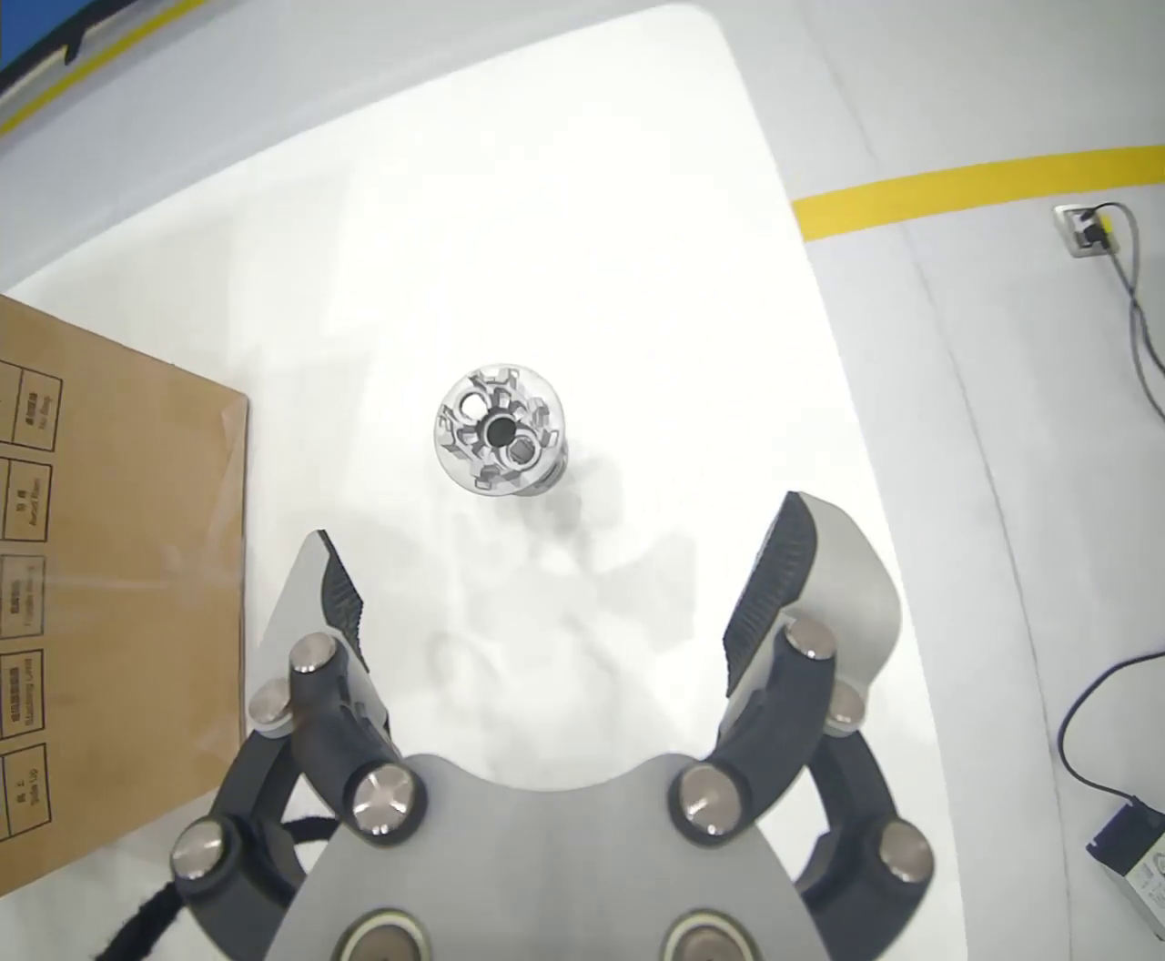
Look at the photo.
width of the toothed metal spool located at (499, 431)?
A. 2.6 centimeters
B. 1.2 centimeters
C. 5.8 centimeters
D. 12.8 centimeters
C
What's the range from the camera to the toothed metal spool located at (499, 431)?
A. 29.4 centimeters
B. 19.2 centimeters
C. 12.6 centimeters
B
